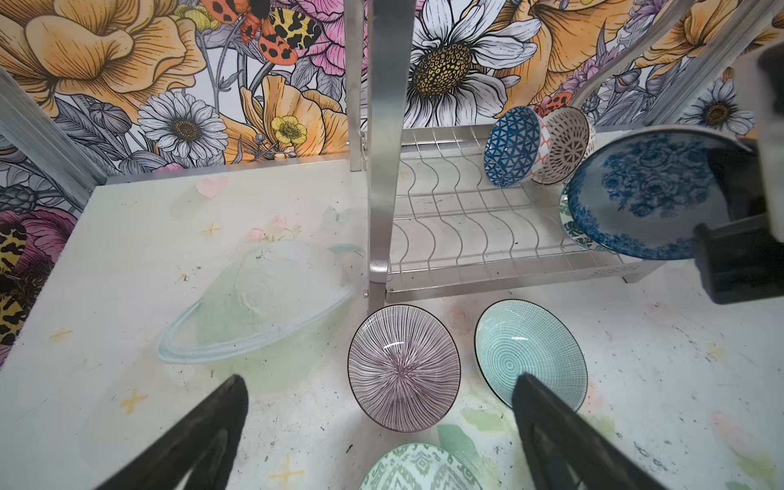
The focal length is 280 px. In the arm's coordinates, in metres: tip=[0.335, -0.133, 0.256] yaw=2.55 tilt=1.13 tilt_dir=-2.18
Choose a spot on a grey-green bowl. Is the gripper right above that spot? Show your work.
Grey-green bowl: pixel (419, 468)
Going straight down, the gripper lands at: (371, 443)
Offset right in the image ≈ 0.046 m
Offset up in the image ≈ -0.020 m
Image right, in the arm's axes = (cos(yaw), sin(yaw)) = (cos(2.55), sin(2.55)) = (-0.830, 0.558)
Image up, in the arm's axes = (-sin(yaw), cos(yaw)) = (-0.558, -0.830)
Move = offset right · image right + offset up · image up = 0.046 · (-0.830, 0.558) + (-0.020) · (-0.558, -0.830) = (-0.027, 0.042) m
New position = tip + move = (0.335, -0.133) + (-0.027, 0.042) = (0.308, -0.091) m
Length of the move = √((-0.027)² + 0.042²) = 0.050 m
Lined up (within 0.02 m)? 0.050 ≥ 0.02, so no
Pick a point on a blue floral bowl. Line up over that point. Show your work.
Blue floral bowl: pixel (649, 195)
Going straight down, the gripper lands at: (371, 443)
Offset right in the image ≈ 0.258 m
Offset up in the image ≈ 0.165 m
Image right, in the arm's axes = (cos(yaw), sin(yaw)) = (cos(2.55), sin(2.55)) = (-0.830, 0.558)
Image up, in the arm's axes = (-sin(yaw), cos(yaw)) = (-0.558, -0.830)
Move = offset right · image right + offset up · image up = 0.258 · (-0.830, 0.558) + 0.165 · (-0.558, -0.830) = (-0.306, 0.007) m
New position = tip + move = (0.335, -0.133) + (-0.306, 0.007) = (0.029, -0.126) m
Length of the move = √((-0.306)² + 0.007²) = 0.306 m
Lined up before the move (within 0.02 m)? 0.306 ≥ 0.02, so no
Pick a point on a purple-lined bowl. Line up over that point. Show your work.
Purple-lined bowl: pixel (403, 366)
Going straight down, the gripper lands at: (371, 443)
Offset right in the image ≈ 0.036 m
Offset up in the image ≈ 0.066 m
Image right, in the arm's axes = (cos(yaw), sin(yaw)) = (cos(2.55), sin(2.55)) = (-0.830, 0.558)
Image up, in the arm's axes = (-sin(yaw), cos(yaw)) = (-0.558, -0.830)
Move = offset right · image right + offset up · image up = 0.036 · (-0.830, 0.558) + 0.066 · (-0.558, -0.830) = (-0.067, -0.035) m
New position = tip + move = (0.335, -0.133) + (-0.067, -0.035) = (0.268, -0.168) m
Length of the move = √((-0.067)² + (-0.035)²) = 0.076 m
Lined up before the move (within 0.02 m)? 0.076 ≥ 0.02, so no
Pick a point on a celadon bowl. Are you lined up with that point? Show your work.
Celadon bowl: pixel (530, 350)
Going straight down, the gripper lands at: (371, 443)
Offset right in the image ≈ 0.188 m
Offset up in the image ≈ 0.081 m
Image right, in the arm's axes = (cos(yaw), sin(yaw)) = (cos(2.55), sin(2.55)) = (-0.830, 0.558)
Image up, in the arm's axes = (-sin(yaw), cos(yaw)) = (-0.558, -0.830)
Move = offset right · image right + offset up · image up = 0.188 · (-0.830, 0.558) + 0.081 · (-0.558, -0.830) = (-0.201, 0.038) m
New position = tip + move = (0.335, -0.133) + (-0.201, 0.038) = (0.134, -0.095) m
Length of the move = √((-0.201)² + 0.038²) = 0.205 m
Lined up (within 0.02 m)? 0.205 ≥ 0.02, so no
